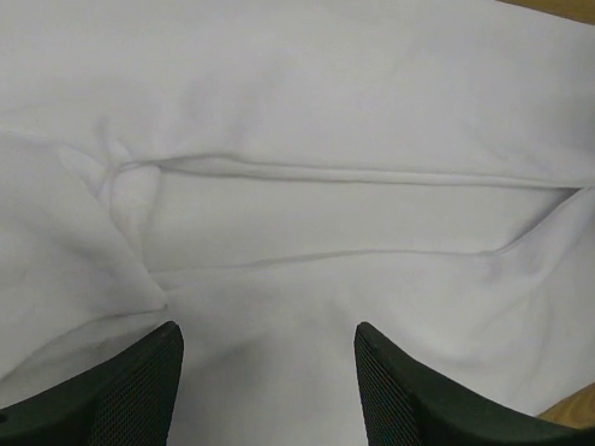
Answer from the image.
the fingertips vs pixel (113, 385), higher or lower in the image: Higher.
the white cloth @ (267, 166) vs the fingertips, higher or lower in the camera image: Higher.
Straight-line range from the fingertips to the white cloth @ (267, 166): 0.068 m.
